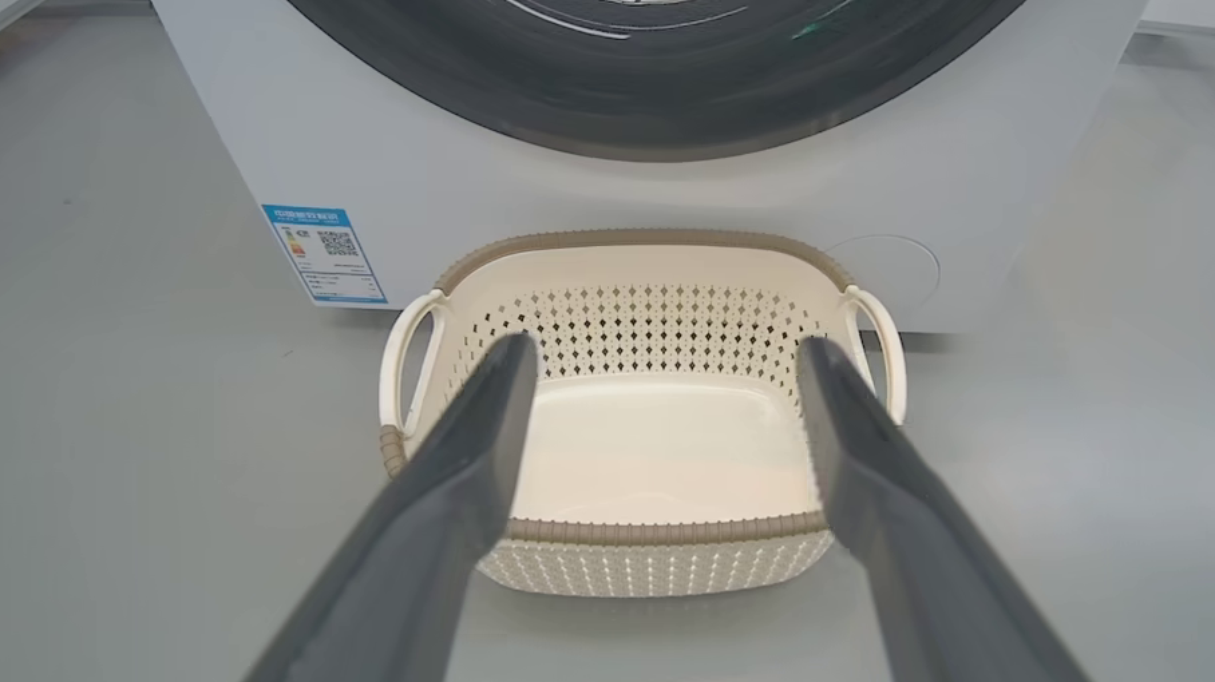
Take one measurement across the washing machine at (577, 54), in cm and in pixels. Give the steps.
Physical size ~ 58.2 cm
Endpoints: (178, 54), (1119, 54)
Size in the image = 1119 - 178 = 941 px
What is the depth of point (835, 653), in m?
0.410
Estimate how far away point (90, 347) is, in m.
0.564
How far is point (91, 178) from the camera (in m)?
0.735
